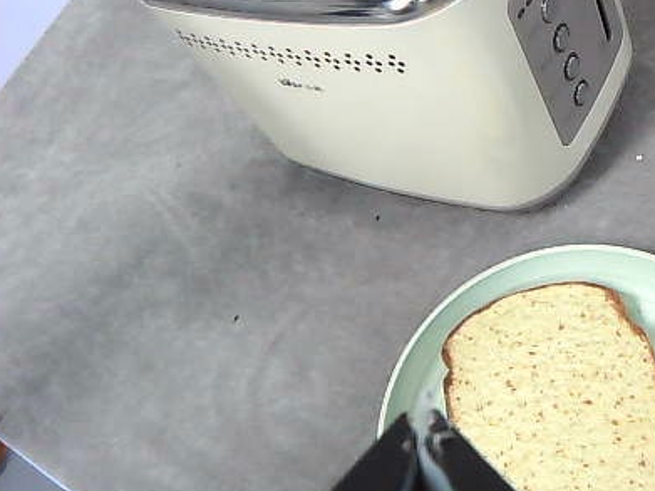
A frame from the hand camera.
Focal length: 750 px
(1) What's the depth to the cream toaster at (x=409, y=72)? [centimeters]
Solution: 36.7
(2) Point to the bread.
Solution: (x=575, y=408)
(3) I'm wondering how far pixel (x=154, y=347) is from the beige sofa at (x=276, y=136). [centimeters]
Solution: Not in this picture
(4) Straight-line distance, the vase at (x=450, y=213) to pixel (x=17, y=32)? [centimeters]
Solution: Not in the image
